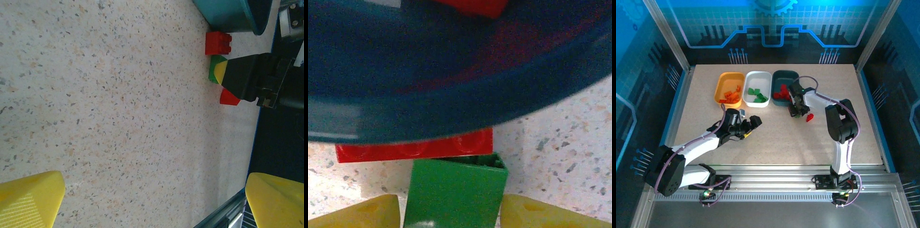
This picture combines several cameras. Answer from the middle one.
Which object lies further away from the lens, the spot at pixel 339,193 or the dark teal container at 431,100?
spot at pixel 339,193
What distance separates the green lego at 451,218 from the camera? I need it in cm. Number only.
9.1
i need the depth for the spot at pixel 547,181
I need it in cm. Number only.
10.8
